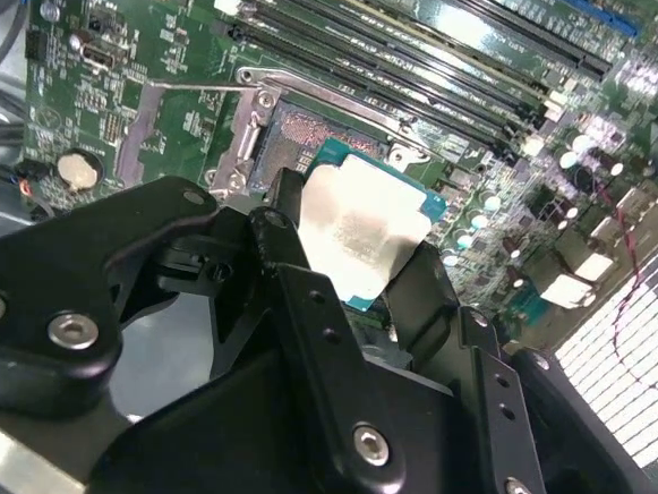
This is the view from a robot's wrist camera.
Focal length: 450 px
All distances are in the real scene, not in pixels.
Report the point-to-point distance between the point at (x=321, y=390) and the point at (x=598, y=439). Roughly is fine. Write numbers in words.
Sixty-six millimetres.
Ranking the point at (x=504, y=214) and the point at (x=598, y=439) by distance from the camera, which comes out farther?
The point at (x=504, y=214).
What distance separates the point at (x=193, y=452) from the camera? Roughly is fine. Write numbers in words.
Fifty-eight millimetres.
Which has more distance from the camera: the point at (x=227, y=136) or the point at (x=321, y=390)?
The point at (x=227, y=136).
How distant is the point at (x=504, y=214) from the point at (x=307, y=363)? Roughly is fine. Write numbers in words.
Two hundred nine millimetres.
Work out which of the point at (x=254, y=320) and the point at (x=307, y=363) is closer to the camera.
The point at (x=307, y=363).
